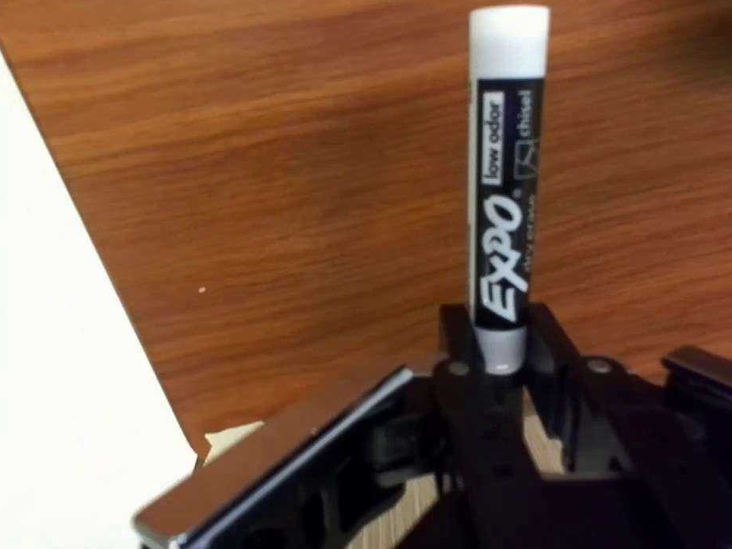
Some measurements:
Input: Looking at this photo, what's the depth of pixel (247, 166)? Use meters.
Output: 0.217
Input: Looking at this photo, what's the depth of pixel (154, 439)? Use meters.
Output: 0.284
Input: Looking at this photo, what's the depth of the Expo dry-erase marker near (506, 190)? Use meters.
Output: 0.135
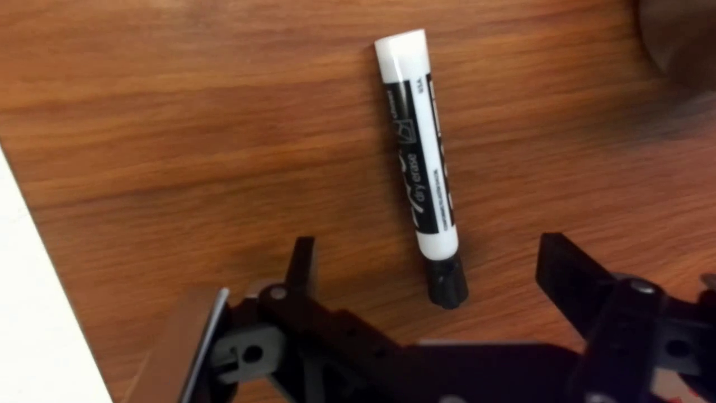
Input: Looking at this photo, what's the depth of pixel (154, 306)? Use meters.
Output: 0.167
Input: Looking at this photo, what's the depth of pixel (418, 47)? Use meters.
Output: 0.136
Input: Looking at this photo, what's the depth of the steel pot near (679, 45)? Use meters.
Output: 0.156
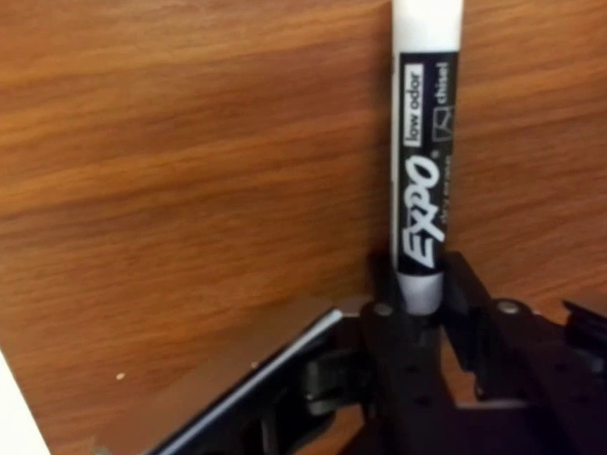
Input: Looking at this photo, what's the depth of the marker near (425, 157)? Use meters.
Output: 0.135
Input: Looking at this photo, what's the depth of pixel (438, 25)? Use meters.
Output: 0.123
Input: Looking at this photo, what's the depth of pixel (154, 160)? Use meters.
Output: 0.150
